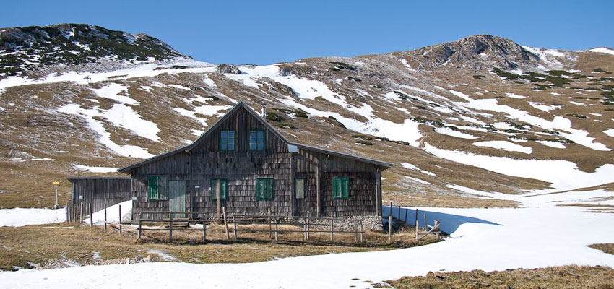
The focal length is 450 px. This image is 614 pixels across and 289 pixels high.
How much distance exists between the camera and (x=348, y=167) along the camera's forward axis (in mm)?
30531

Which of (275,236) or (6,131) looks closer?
(275,236)

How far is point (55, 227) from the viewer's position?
94.1 ft

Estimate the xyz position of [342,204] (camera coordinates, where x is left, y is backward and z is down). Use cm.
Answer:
(-241, -3000, 401)

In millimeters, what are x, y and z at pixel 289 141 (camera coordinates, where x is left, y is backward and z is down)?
(1217, -30609, -174)

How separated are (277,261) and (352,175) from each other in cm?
1244

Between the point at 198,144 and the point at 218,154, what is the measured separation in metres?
1.51

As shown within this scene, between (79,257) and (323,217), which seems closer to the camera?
(79,257)

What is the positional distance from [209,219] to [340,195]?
8.82m

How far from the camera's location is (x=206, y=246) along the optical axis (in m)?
22.6

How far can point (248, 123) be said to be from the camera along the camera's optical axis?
101 ft

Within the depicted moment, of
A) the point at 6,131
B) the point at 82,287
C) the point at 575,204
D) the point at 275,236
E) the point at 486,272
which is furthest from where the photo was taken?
the point at 6,131

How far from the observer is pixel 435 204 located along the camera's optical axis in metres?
46.4

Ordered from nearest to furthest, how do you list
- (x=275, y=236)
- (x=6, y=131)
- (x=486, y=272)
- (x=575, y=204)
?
1. (x=486, y=272)
2. (x=275, y=236)
3. (x=575, y=204)
4. (x=6, y=131)

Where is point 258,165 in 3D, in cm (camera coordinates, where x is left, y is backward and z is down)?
(330, -3012, 144)

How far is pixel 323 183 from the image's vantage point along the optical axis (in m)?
30.1

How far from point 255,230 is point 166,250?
237 inches

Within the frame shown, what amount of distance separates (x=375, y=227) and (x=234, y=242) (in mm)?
10057

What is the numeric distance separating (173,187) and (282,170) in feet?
24.3

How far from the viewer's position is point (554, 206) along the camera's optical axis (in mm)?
48250

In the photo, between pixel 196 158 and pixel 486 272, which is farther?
pixel 196 158

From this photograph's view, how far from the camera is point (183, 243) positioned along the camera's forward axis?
2369 cm

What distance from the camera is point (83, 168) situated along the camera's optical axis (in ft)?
184
